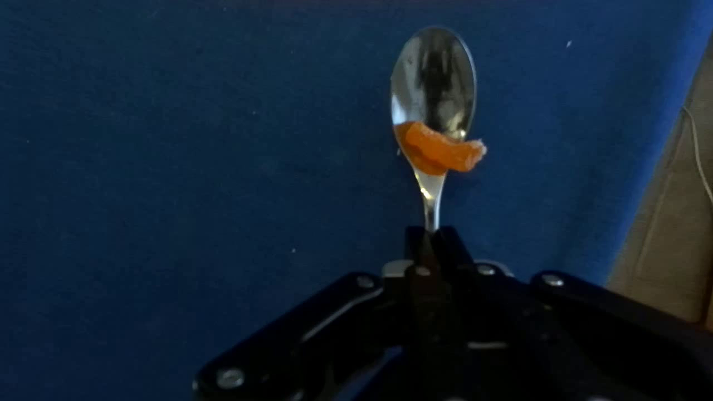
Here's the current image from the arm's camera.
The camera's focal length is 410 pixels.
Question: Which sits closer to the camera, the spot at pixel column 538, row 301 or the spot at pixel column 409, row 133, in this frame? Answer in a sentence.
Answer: Looking at the spot at pixel column 538, row 301 and the spot at pixel column 409, row 133, what sits nearer the lens is the spot at pixel column 538, row 301.

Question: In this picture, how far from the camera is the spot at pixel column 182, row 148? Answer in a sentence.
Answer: Along the camera's viewing axis, the spot at pixel column 182, row 148 is 18.6 centimetres out.

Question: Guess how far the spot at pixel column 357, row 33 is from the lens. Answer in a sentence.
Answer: The distance from the camera to the spot at pixel column 357, row 33 is 18.1 centimetres.

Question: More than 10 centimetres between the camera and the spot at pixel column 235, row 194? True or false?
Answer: True

